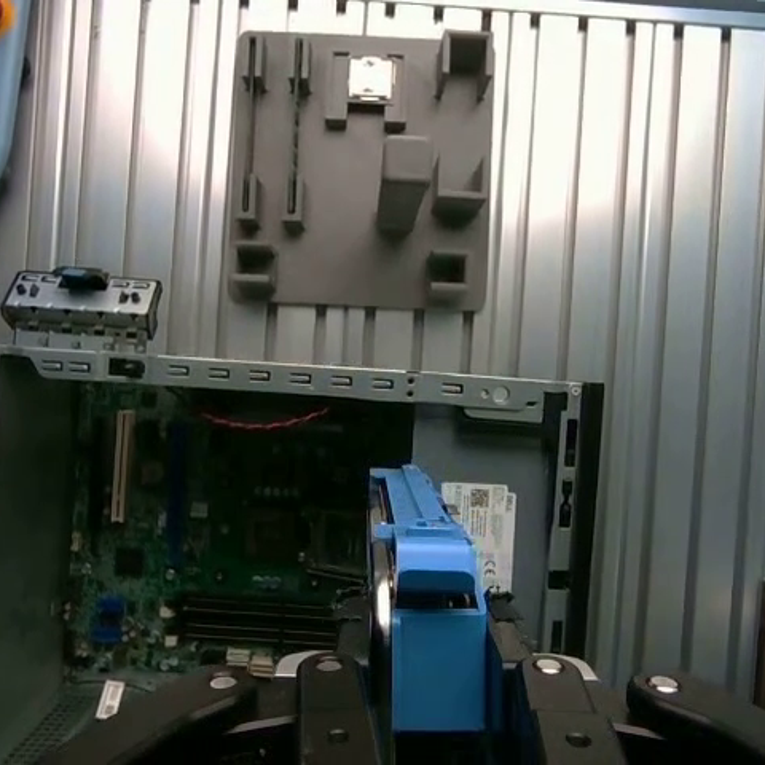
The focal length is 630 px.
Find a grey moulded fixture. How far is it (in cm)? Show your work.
Position in the image: (360, 177)
Opposite edges: (353, 306), (365, 35)
Size in the image = sqrt((365 - 353)^2 + (306 - 35)^2) = 271 px
True size ≈ 21.6 cm
Depth = focal length * true size / size in the image = 630 * 21.6 / 271 = 50.2 cm
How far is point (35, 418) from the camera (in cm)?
41.9
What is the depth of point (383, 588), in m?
0.152
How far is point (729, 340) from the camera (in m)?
0.514
